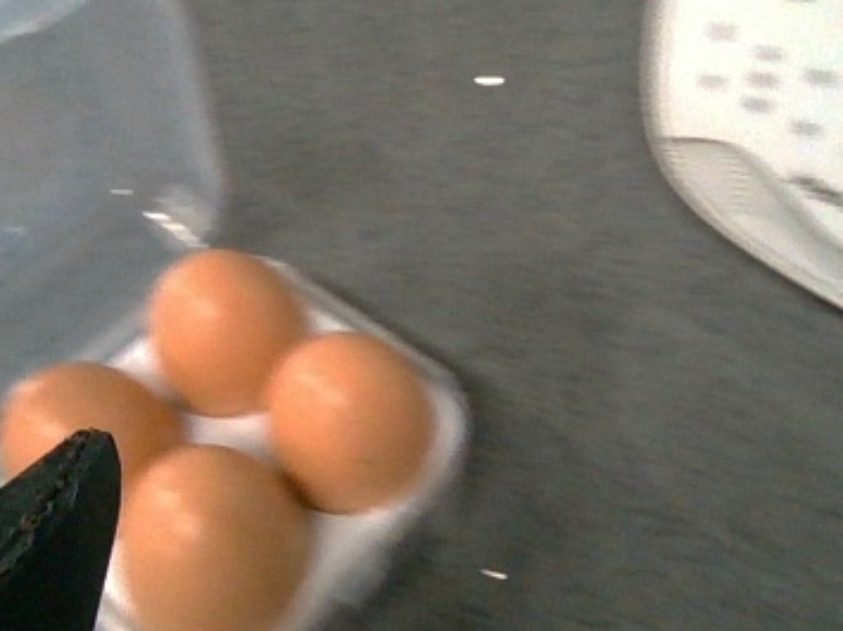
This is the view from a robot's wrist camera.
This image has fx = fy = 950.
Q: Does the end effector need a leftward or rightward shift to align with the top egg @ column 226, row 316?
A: Left.
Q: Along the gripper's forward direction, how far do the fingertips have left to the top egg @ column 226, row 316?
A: About 12.8 cm.
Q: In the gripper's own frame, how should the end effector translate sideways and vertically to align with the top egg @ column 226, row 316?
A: 5.6 cm to the left / 6.8 cm down.
